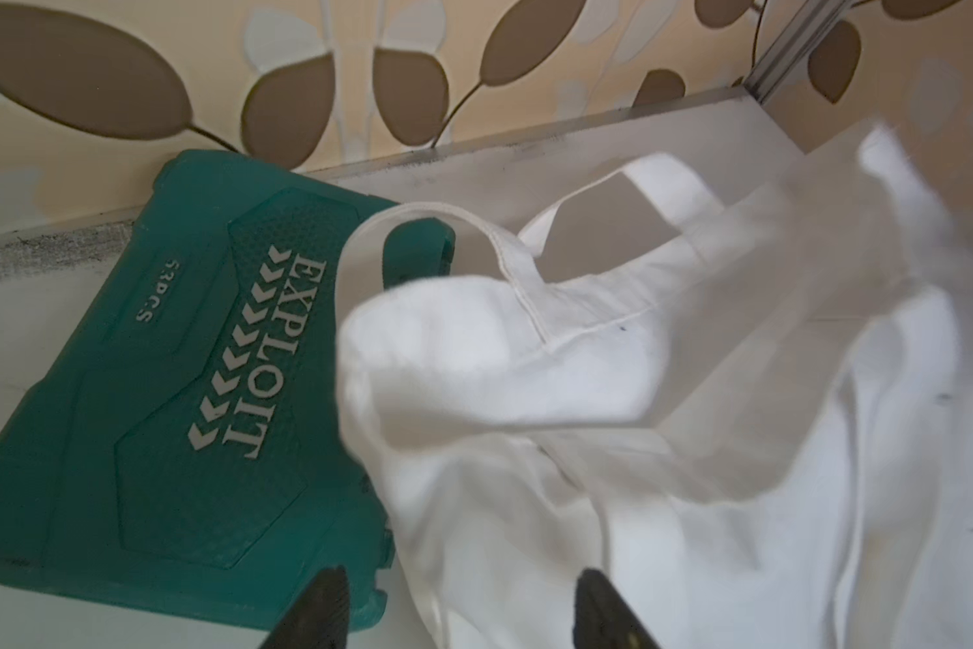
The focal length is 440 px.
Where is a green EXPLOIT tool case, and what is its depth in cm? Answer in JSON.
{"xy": [169, 488], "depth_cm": 20.1}
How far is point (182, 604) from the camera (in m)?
0.19
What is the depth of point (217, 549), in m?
0.20
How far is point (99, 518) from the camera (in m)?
0.19
